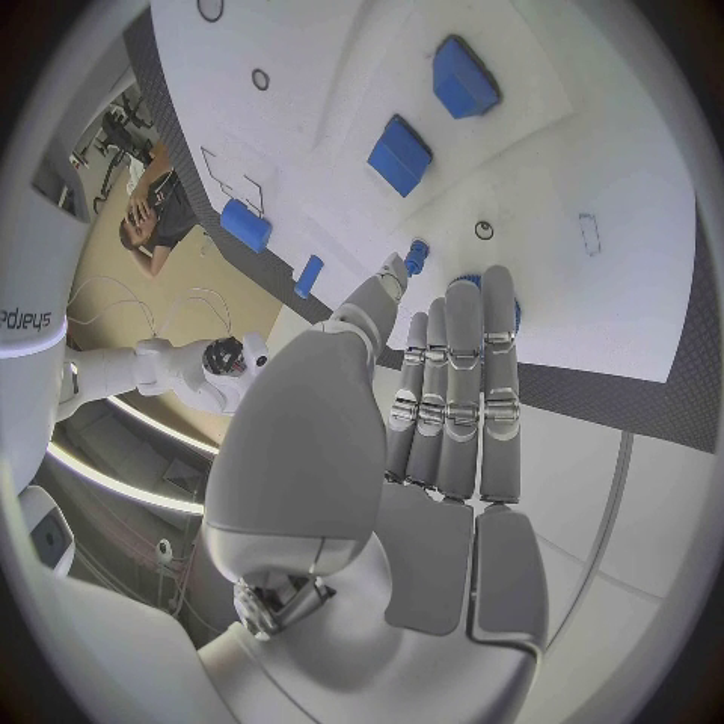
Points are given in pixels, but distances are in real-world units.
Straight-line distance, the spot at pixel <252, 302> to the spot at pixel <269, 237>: one hundred thirty-four centimetres.
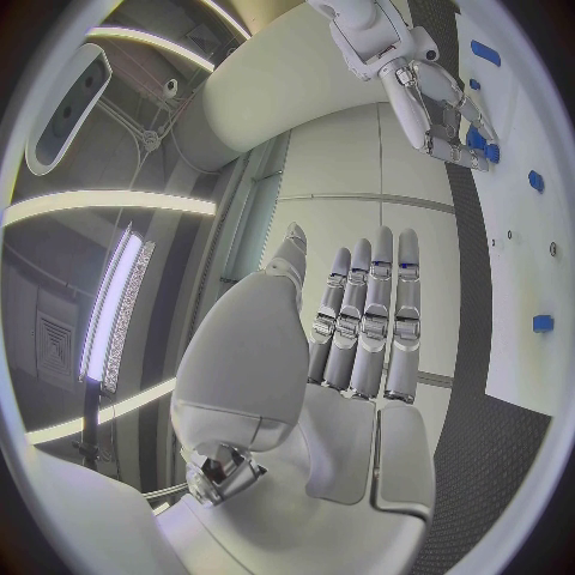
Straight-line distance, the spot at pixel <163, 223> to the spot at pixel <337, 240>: one hundred eighty-nine centimetres.
